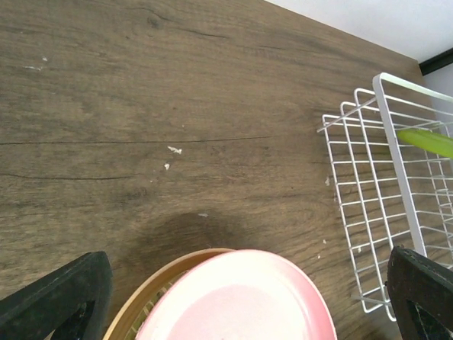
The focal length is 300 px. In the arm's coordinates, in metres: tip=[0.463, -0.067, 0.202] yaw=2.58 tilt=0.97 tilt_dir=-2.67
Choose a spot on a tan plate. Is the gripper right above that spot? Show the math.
Tan plate: at (133, 313)
Going straight down, the gripper lands at: (110, 270)
Gap right in the image ~ 0.012 m
Gap up in the image ~ -0.029 m
Image right, in the arm's axes = (cos(yaw), sin(yaw)) = (cos(2.58), sin(2.58)) = (-0.846, 0.533)
Image up, in the arm's axes = (-sin(yaw), cos(yaw)) = (-0.533, -0.846)
Move = gap right * image right + gap up * image up = 0.012 * (-0.846, 0.533) + (-0.029) * (-0.533, -0.846) = (0.005, 0.031) m
Goal = tip + move = (0.463, -0.067) + (0.005, 0.031) = (0.468, -0.036) m
Length of the move = sqrt(0.005**2 + 0.031**2) = 0.031 m
Lined up (within 0.02 m)? 0.031 >= 0.02, so no
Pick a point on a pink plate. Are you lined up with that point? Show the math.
Pink plate: at (245, 293)
Going straight down, the gripper lands at: (110, 270)
Gap right in the image ~ 0.110 m
Gap up in the image ~ -0.021 m
Image right, in the arm's axes = (cos(yaw), sin(yaw)) = (cos(2.58), sin(2.58)) = (-0.846, 0.533)
Image up, in the arm's axes = (-sin(yaw), cos(yaw)) = (-0.533, -0.846)
Move = gap right * image right + gap up * image up = 0.110 * (-0.846, 0.533) + (-0.021) * (-0.533, -0.846) = (-0.082, 0.076) m
Goal = tip + move = (0.463, -0.067) + (-0.082, 0.076) = (0.381, 0.009) m
Length of the move = sqrt((-0.082)**2 + 0.076**2) = 0.112 m
Lined up (within 0.02 m)? 0.112 >= 0.02, so no
